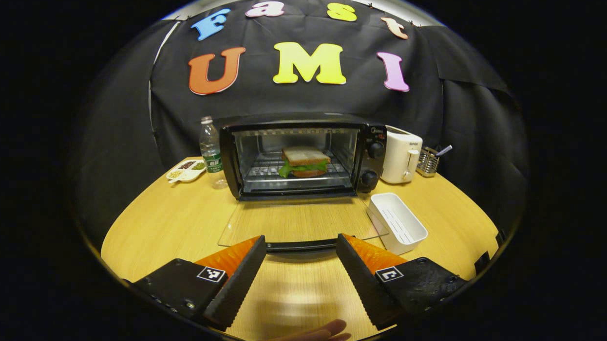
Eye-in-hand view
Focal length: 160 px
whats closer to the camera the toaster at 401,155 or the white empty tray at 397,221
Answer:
The white empty tray
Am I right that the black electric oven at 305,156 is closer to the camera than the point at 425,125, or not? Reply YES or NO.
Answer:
YES
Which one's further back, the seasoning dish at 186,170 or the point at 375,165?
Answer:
The seasoning dish at 186,170
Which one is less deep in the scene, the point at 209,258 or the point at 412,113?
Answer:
The point at 209,258
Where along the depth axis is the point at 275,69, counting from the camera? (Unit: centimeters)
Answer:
Roughly 55 cm
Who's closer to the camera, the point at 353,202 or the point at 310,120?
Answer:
The point at 310,120
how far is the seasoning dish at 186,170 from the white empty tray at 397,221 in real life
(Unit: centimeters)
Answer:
Roughly 63 cm
